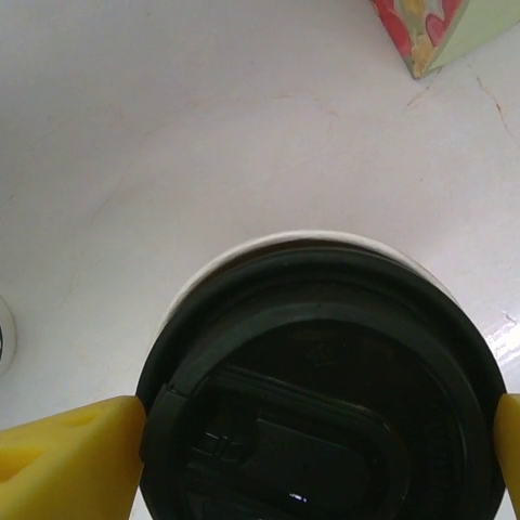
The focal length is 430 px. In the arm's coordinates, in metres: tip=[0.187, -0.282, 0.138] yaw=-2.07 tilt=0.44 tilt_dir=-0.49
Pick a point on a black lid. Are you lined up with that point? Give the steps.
Black lid: pixel (317, 384)
Going straight down, the gripper lands at: (319, 417)
Offset right in the picture ≈ 0.000 m
Offset up in the picture ≈ 0.009 m
Picture right, in the arm's axes = (cos(yaw), sin(yaw)) = (cos(-2.07), sin(-2.07)) = (-0.479, -0.878)
Picture up, in the arm's axes = (-sin(yaw), cos(yaw)) = (0.878, -0.479)
Move = offset right × picture right + offset up × picture up = 0.000 × (-0.479, -0.878) + 0.009 × (0.878, -0.479) = (0.008, -0.004) m
Goal = tip + move = (0.187, -0.282) + (0.008, -0.004) = (0.195, -0.286) m
Length of the move = √(0.008² + (-0.004)²) = 0.009 m
Lined up (within 0.02 m)? 0.009 < 0.02, so yes
